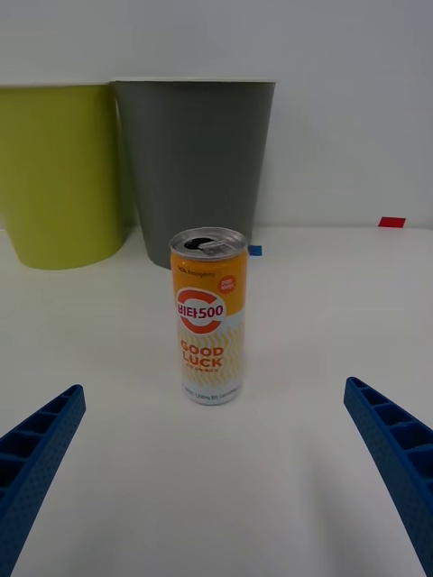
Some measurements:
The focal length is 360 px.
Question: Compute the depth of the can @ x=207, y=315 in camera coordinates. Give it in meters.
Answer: Roughly 0.237 meters from the viewpoint.

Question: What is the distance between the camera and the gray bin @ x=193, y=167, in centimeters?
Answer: 40.4 centimeters from the camera.

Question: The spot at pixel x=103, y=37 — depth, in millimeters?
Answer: Somewhere near 503 millimeters.

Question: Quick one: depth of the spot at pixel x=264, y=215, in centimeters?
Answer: 62.6 centimeters or so.

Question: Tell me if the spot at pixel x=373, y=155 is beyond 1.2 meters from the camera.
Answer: no

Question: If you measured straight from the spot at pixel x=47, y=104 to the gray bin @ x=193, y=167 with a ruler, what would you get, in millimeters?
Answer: Close to 171 millimeters.

